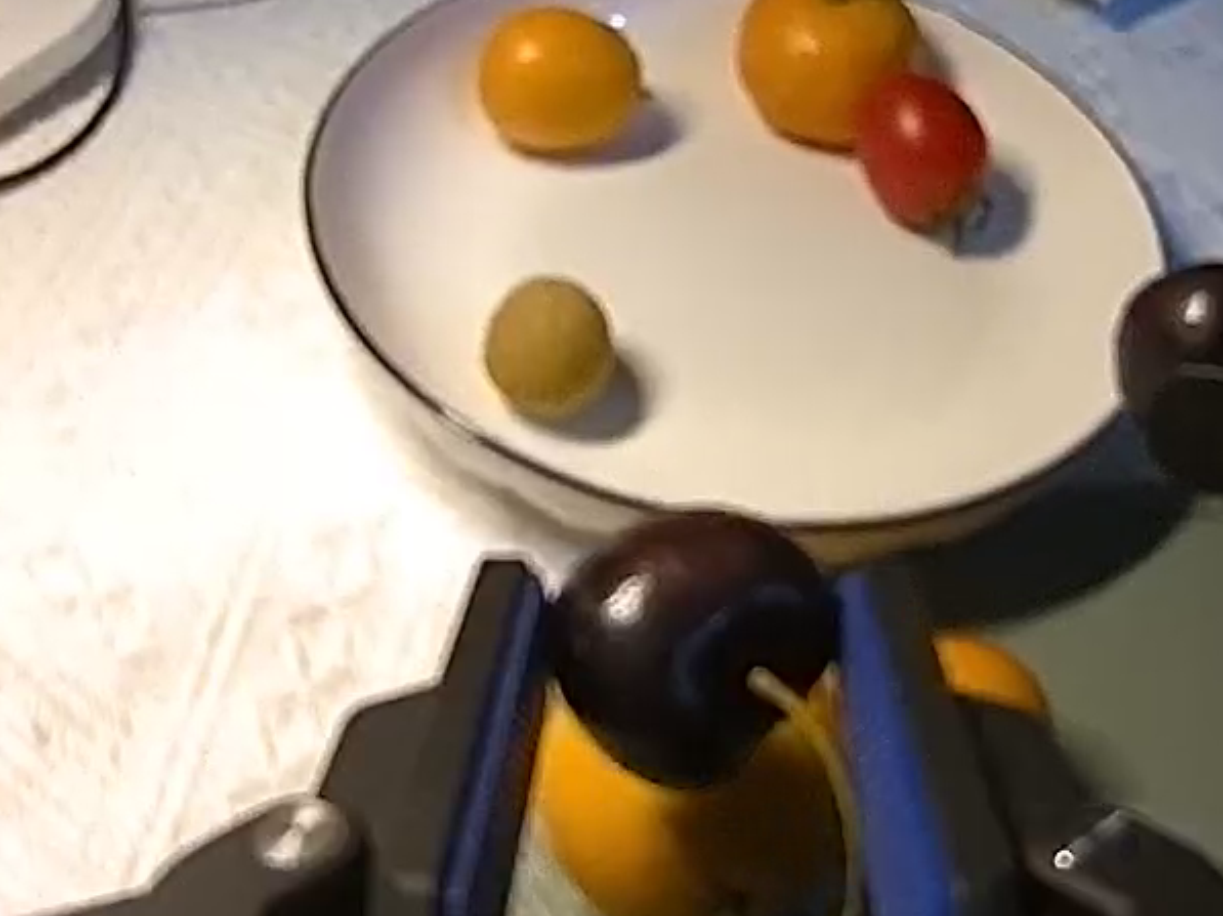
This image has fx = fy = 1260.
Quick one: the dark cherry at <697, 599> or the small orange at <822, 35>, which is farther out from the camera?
The small orange
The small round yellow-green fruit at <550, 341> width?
2.4 centimeters
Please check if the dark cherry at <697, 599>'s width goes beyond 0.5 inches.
Yes
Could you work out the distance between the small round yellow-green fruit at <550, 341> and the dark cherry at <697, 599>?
11.0 centimeters
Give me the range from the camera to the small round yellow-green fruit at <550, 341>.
22.0 centimeters
